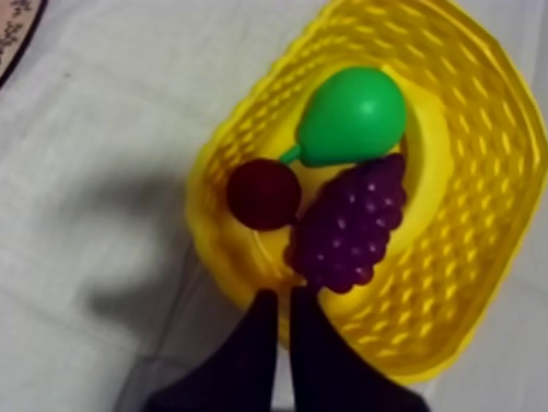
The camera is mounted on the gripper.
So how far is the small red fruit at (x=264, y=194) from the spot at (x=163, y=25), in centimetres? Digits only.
14.9
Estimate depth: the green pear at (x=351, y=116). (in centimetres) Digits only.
25.4
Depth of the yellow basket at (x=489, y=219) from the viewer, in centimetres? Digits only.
26.2
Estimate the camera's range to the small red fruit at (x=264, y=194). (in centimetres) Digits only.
25.6
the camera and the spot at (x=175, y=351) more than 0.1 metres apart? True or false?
true
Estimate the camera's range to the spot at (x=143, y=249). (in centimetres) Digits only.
27.5
